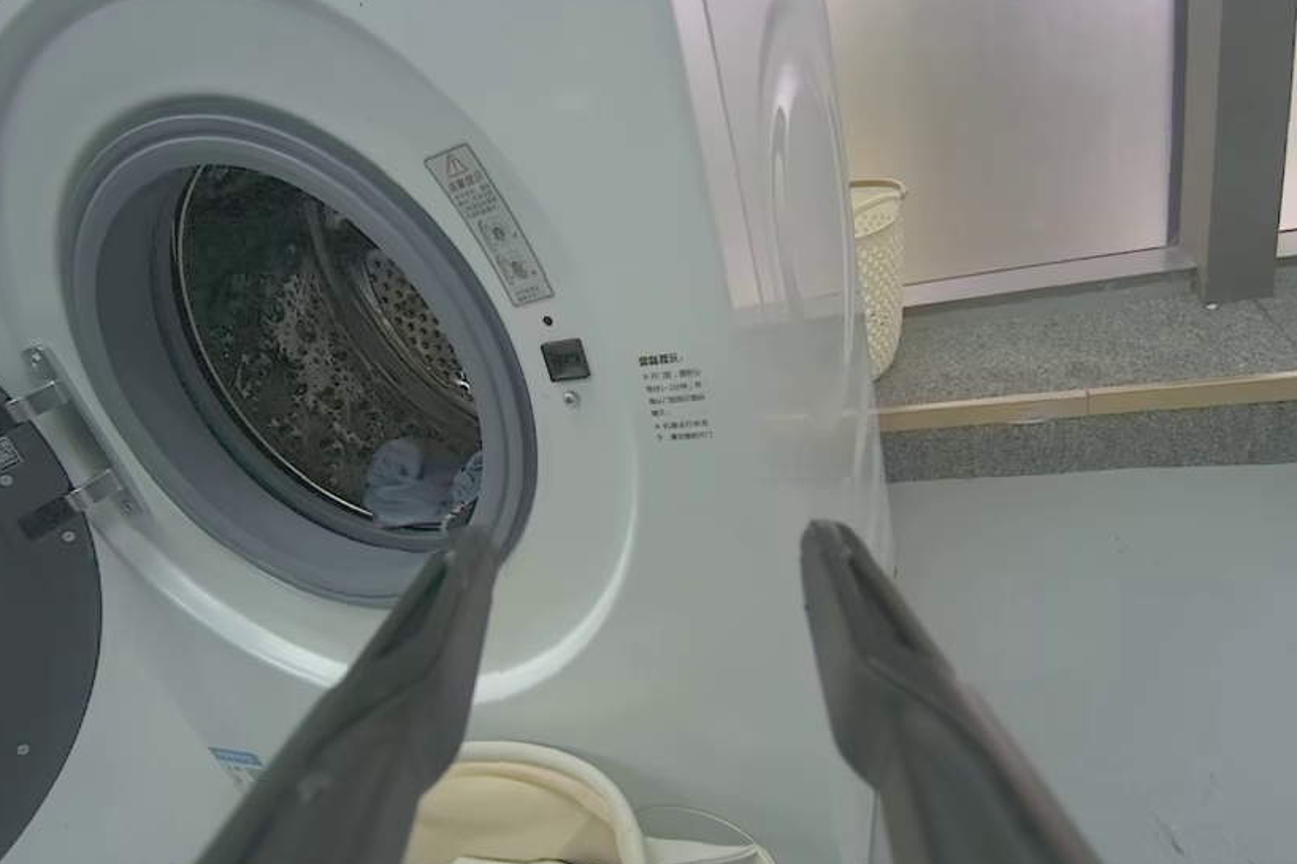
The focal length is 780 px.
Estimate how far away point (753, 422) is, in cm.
38.6
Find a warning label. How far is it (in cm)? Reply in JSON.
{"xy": [457, 167], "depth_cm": 38.2}
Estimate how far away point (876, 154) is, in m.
1.24
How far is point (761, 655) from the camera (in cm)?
45.6
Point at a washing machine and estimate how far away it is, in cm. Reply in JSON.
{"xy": [330, 159], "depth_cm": 39.9}
